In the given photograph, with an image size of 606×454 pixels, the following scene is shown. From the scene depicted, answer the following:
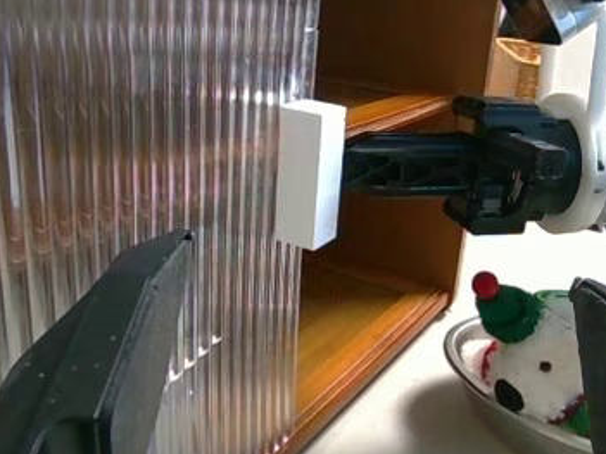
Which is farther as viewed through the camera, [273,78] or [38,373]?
[273,78]

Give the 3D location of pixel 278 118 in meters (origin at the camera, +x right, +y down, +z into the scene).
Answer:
(-0.009, -0.042, 0.260)

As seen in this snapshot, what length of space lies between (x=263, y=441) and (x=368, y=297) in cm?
19.9

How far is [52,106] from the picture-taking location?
0.575 feet

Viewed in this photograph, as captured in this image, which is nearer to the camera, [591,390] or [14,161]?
[591,390]

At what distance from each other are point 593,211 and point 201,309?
18.9 centimetres

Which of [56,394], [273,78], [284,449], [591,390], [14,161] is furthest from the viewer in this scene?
[284,449]

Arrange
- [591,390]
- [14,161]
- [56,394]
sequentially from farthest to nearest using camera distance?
[14,161]
[591,390]
[56,394]

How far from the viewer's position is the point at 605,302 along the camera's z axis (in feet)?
0.316

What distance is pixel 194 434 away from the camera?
25.8 centimetres

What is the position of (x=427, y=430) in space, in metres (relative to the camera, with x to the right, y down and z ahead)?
(0.071, 0.116, 0.383)

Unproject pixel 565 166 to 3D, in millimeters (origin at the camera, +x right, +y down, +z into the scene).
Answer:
(117, -27, 297)

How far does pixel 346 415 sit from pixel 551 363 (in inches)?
4.75

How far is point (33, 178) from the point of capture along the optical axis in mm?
176

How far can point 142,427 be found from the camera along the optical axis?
0.270ft

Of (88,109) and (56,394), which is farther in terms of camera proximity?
(88,109)

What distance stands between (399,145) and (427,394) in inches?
7.00

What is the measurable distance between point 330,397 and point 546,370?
115 millimetres

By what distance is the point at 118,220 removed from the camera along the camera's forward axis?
8.03 inches

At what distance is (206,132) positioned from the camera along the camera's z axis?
0.747 feet

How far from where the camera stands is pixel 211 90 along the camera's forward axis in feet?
0.740

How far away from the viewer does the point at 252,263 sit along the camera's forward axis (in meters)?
0.267
